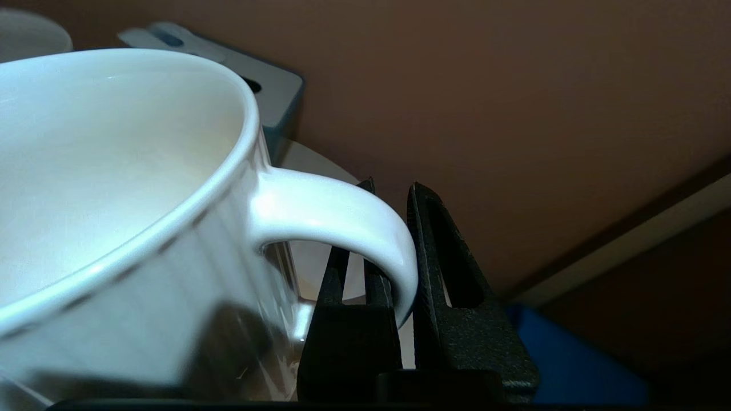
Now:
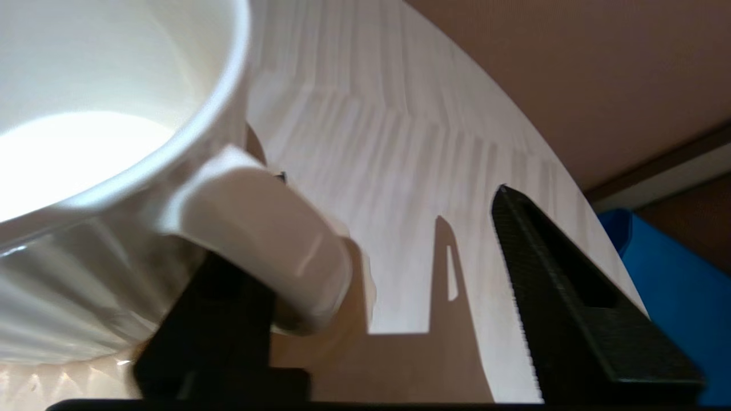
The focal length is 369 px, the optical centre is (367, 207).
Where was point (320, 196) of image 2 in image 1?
[303, 271]
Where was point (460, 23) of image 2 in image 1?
[395, 187]
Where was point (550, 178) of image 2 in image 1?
hidden
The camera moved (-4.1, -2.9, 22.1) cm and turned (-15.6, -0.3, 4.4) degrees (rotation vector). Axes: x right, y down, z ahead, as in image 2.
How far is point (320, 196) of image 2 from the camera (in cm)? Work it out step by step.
Same point in image 1: (303, 271)
Lens distortion: small
Corrected for the turn = (303, 271) rotated by (15.6, 0.3, -4.4) degrees = (307, 174)
Disparity in y = 174 − 196 = -22 px
Pixels from centre = 174 − 207 = -33 px
Depth = (focal length × move down − pixels from centre × move ahead) ÷ disparity = (369 × (-2.9) − (-33) × 22.1) ÷ (-22) = (-1070.1 − (-729.3)) ÷ (-22) = -340.8 ÷ (-22) = 15.5 cm
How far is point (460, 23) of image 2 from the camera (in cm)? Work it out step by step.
Same point in image 1: (395, 187)
Lens distortion: small
Corrected for the turn = (395, 187) rotated by (15.6, 0.3, -4.4) degrees = (393, 80)
Disparity in x = 393 − 460 = -67 px
Pixels from centre = 393 − 367 = 26 px
Depth = (focal length × move right − pixels from centre × move ahead) ÷ disparity = (369 × (-4.1) − 26 × 22.1) ÷ (-67) = (-1512.9 − 574.6) ÷ (-67) = -2087.5 ÷ (-67) = 31.2 cm
